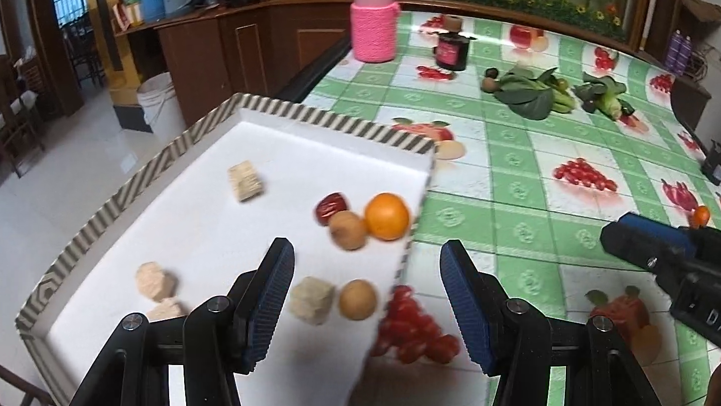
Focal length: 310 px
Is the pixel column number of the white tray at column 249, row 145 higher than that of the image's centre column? no
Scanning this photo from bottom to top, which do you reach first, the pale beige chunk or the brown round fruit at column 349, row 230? the pale beige chunk
